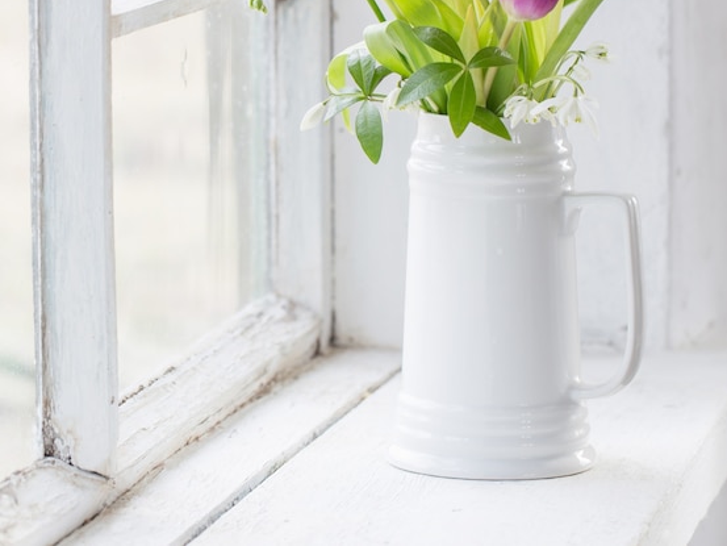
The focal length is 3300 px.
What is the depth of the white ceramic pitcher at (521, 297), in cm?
182.8
